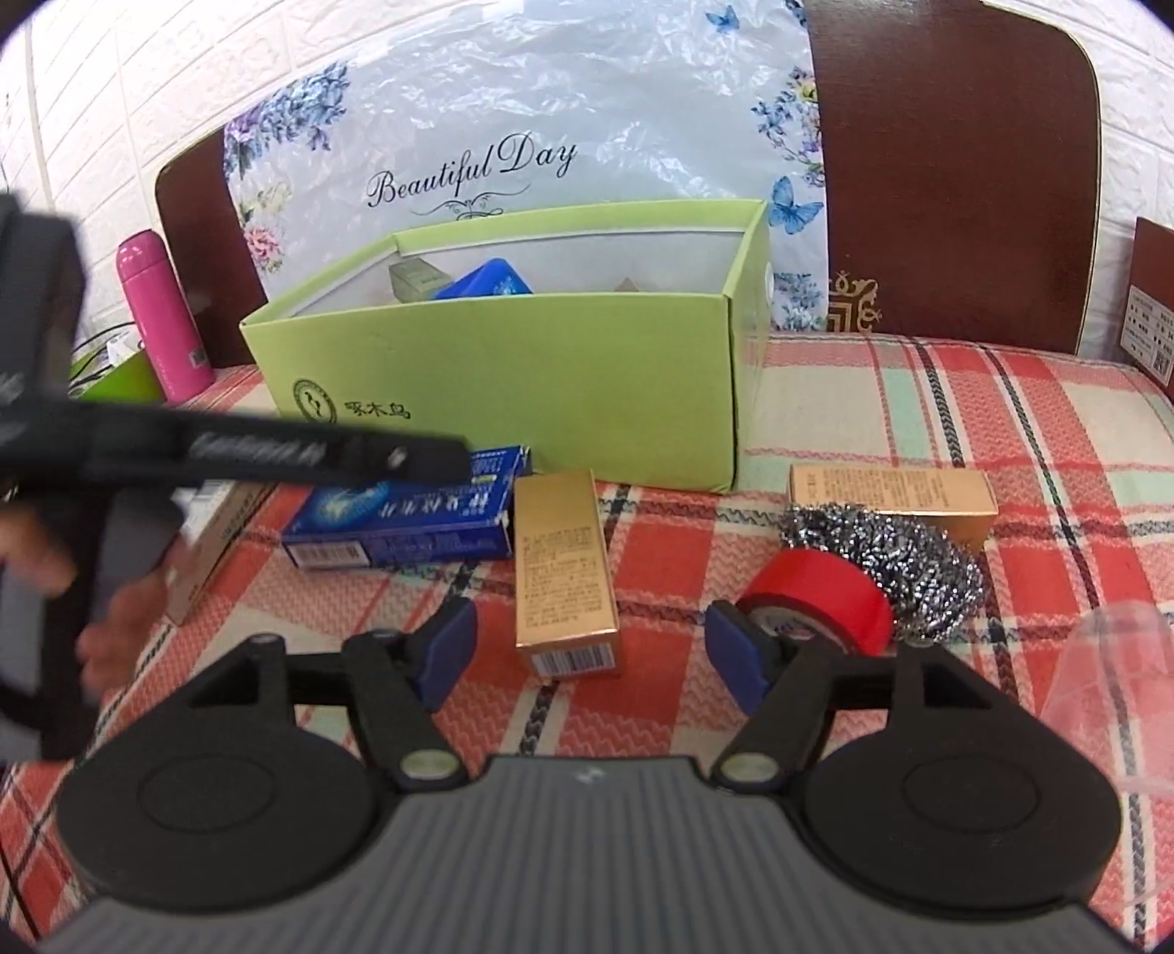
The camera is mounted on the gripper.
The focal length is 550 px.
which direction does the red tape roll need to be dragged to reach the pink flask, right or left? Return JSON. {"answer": "left"}
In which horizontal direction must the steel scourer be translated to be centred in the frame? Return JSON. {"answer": "left"}
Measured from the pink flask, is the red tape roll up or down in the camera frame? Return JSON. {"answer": "down"}
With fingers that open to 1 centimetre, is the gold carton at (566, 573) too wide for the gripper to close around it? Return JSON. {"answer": true}
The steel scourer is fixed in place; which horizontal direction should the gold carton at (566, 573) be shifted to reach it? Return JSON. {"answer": "right"}
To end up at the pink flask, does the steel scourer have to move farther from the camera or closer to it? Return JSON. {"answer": "farther"}
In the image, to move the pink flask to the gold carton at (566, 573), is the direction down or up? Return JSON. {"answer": "down"}
